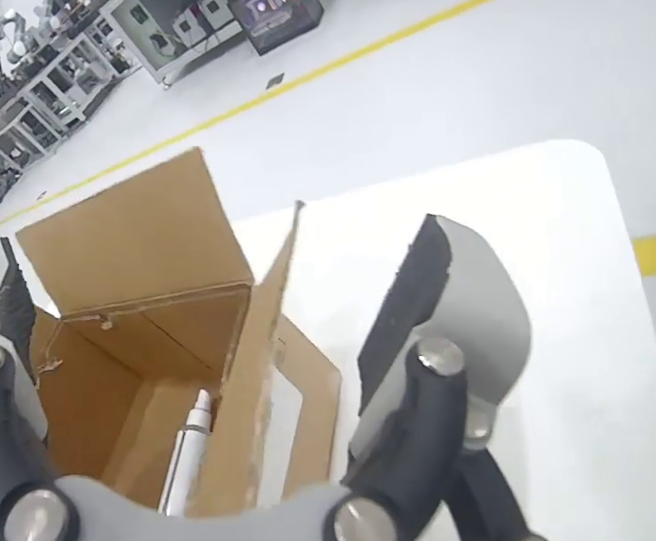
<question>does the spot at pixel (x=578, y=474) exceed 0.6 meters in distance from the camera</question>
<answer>No</answer>
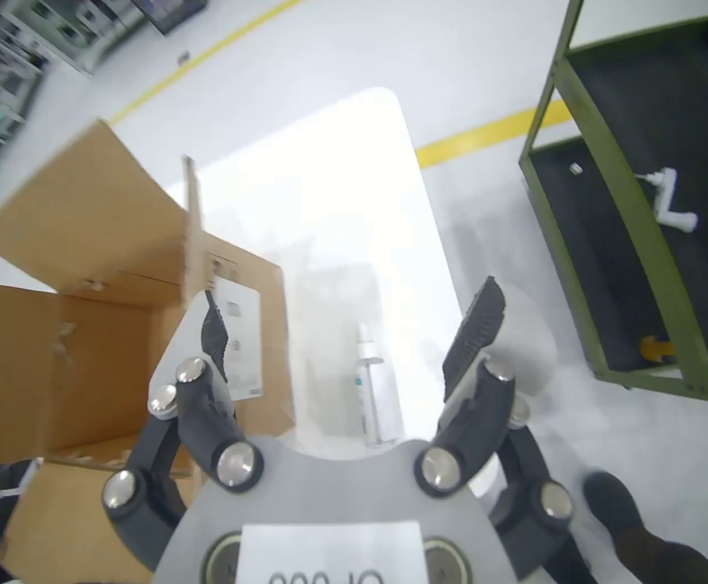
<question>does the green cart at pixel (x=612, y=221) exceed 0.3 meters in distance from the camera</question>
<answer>Yes</answer>
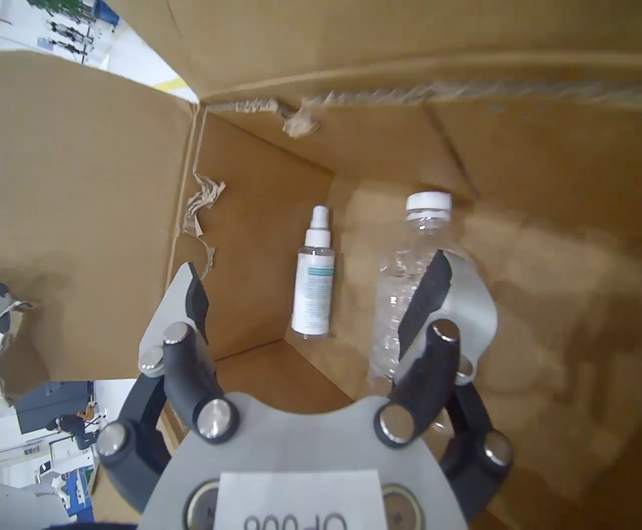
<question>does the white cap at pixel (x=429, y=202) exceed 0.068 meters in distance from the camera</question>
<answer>Yes</answer>
